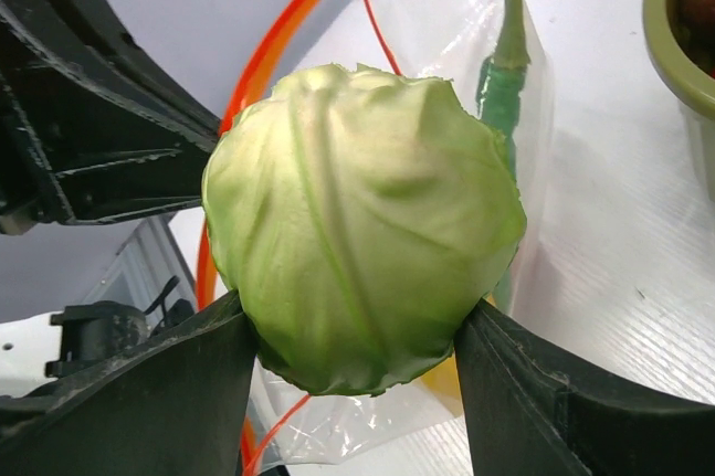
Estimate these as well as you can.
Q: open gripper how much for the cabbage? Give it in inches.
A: 3.2
